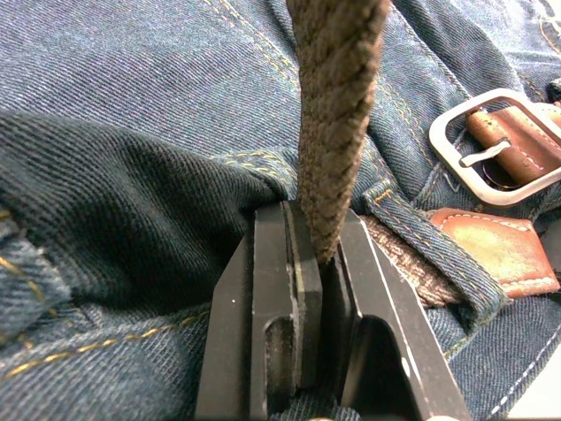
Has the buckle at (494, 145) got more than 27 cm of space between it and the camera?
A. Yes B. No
B
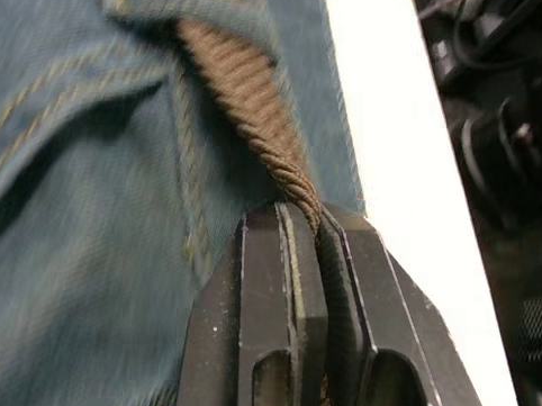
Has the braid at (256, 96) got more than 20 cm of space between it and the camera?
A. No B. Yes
A
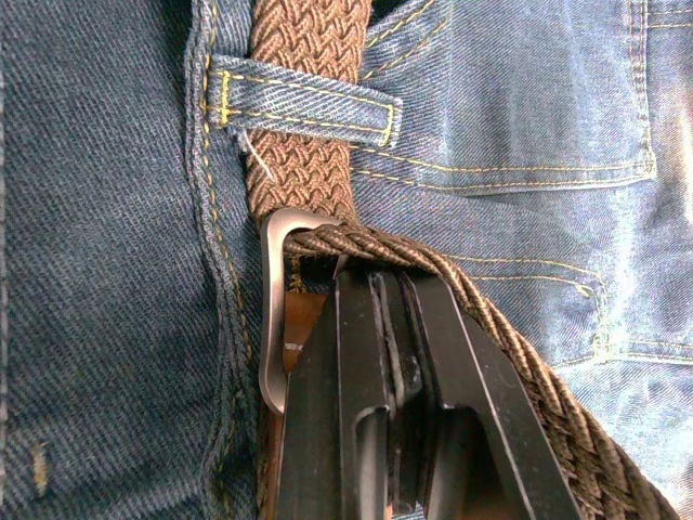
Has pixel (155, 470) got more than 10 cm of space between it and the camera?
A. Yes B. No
B
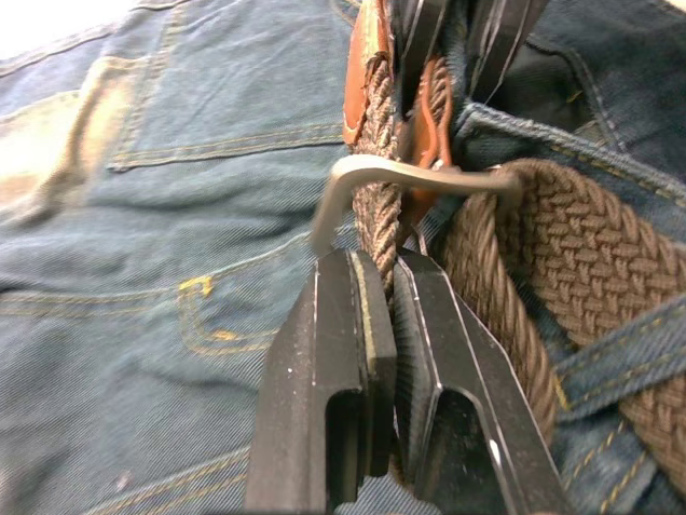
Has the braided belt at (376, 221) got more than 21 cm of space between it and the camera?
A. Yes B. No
B
